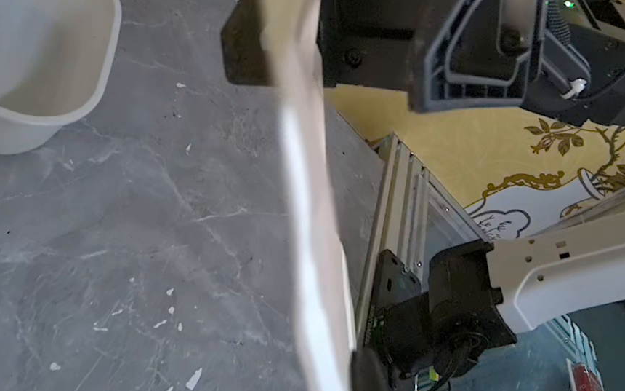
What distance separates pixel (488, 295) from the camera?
Maybe 439 mm.
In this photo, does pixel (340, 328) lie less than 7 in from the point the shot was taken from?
Yes
